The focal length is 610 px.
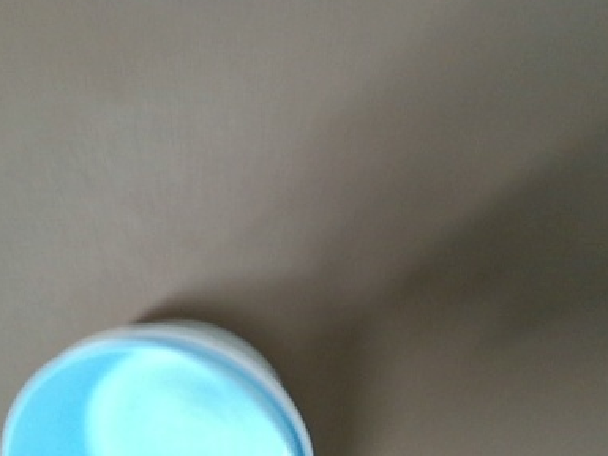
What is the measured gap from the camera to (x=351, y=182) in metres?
0.256

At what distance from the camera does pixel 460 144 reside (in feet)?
0.829

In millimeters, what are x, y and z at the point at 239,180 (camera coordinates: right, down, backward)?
(-27, -20, -258)

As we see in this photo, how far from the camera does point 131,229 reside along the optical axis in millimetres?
262

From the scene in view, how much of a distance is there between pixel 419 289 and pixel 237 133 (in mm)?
100

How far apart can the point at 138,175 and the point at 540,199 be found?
0.542 feet

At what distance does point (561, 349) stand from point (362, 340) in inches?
3.23

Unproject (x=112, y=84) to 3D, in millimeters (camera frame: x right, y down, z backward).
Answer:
(-80, -60, -255)

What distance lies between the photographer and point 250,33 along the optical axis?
0.823ft

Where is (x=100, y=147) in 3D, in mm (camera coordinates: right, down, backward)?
(-87, -35, -259)

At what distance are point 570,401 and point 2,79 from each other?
0.914ft

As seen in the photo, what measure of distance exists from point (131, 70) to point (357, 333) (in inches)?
5.76

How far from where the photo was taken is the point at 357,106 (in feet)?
0.828

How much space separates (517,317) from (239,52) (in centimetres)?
15.8

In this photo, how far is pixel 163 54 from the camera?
25.3 centimetres

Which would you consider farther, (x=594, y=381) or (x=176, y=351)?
(x=594, y=381)

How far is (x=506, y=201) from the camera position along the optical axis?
0.254 meters

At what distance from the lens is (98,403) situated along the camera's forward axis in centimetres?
25.4

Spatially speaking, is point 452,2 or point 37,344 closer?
point 452,2

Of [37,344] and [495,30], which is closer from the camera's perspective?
[495,30]

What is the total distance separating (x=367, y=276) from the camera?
0.855 ft
